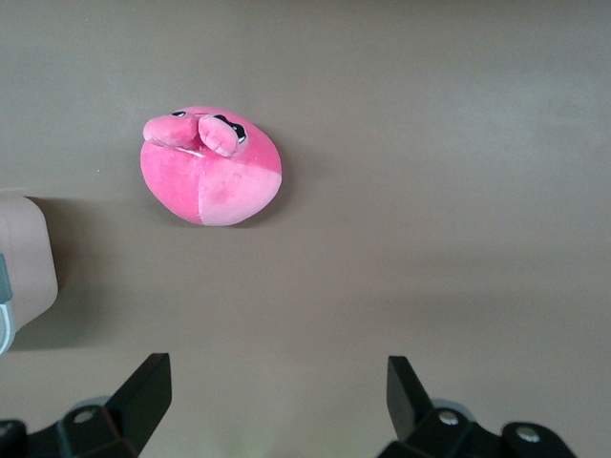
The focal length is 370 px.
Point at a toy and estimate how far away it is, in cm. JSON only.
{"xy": [211, 166], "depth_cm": 44.0}
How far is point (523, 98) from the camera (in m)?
0.563
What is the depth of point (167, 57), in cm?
54.8
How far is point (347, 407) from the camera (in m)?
0.655
